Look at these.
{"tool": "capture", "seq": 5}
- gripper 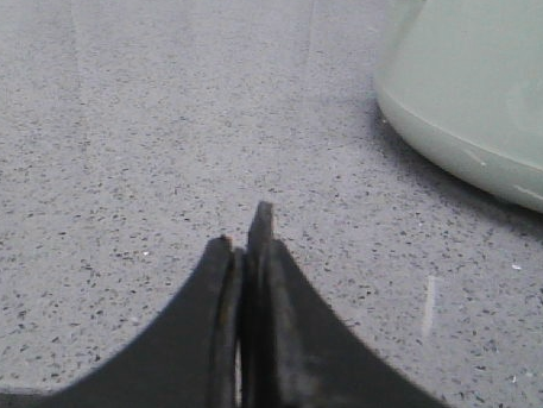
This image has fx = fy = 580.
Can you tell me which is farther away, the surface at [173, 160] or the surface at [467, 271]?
the surface at [173, 160]
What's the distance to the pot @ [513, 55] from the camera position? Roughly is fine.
around 252 millimetres
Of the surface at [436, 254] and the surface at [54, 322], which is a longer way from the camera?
the surface at [436, 254]
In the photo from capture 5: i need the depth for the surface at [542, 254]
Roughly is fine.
around 269 millimetres
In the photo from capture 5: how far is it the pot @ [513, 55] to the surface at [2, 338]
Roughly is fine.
around 230 millimetres
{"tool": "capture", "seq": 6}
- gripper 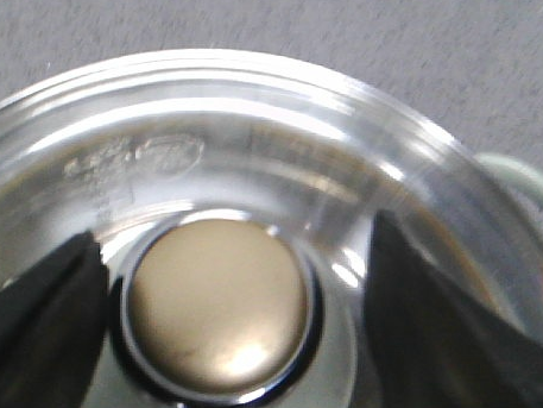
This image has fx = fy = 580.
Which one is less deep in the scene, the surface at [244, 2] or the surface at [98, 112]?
the surface at [98, 112]
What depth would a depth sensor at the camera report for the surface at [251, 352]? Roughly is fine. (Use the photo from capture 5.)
around 109 millimetres
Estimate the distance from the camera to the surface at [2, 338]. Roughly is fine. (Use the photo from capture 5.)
around 201 millimetres
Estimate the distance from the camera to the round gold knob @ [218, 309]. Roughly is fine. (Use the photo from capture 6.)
around 122 millimetres
